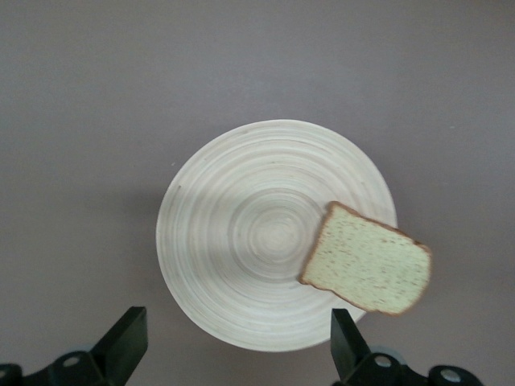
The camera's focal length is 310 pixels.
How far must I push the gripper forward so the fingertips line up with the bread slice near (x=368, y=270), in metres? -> 0.220 metres
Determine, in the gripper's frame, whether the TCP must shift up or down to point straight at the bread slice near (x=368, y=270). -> down
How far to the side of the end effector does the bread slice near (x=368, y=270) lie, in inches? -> 5.7 inches right
